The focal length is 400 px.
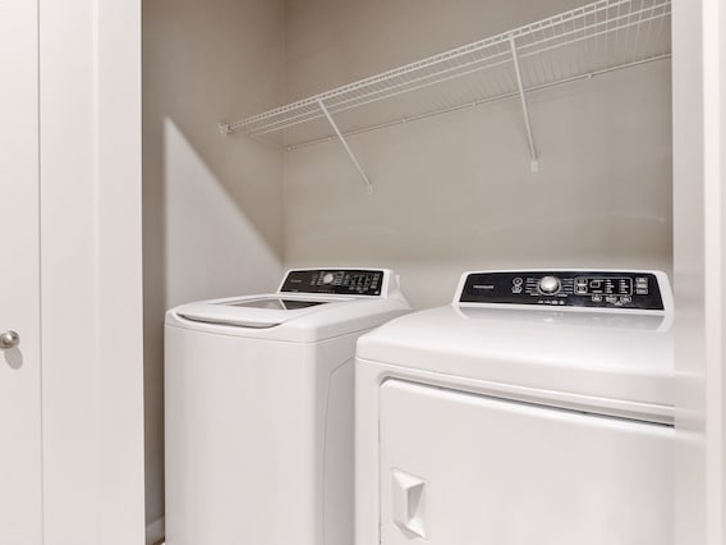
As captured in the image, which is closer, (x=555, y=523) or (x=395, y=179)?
(x=555, y=523)

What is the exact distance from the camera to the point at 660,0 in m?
1.21

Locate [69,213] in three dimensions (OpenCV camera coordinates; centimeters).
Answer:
(-82, -17, 108)

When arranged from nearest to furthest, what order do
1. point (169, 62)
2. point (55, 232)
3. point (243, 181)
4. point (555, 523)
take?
point (555, 523), point (55, 232), point (169, 62), point (243, 181)

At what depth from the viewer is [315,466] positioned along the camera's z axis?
1090mm

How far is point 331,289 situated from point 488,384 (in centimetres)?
106

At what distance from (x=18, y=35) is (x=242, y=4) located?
1314mm

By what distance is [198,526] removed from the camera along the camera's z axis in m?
1.31

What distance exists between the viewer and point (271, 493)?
1.13 metres

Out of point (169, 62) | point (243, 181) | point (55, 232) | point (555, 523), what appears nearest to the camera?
point (555, 523)

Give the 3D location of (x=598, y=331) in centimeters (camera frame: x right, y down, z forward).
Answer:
(51, 13, 88)

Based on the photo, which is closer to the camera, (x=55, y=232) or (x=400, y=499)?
(x=400, y=499)

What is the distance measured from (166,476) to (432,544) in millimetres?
1037

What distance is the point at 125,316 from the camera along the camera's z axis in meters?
1.20

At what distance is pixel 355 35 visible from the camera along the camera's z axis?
79.9 inches

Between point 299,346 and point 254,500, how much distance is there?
1.64ft

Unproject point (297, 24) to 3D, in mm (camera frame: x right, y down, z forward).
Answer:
(-373, -1393, 2234)

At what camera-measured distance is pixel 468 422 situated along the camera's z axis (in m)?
0.80

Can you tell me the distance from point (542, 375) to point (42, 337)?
48.1 inches

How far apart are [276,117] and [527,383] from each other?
1811mm

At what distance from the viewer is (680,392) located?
1.56 feet

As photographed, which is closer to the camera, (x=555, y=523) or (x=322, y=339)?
(x=555, y=523)

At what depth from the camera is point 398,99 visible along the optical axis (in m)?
1.91
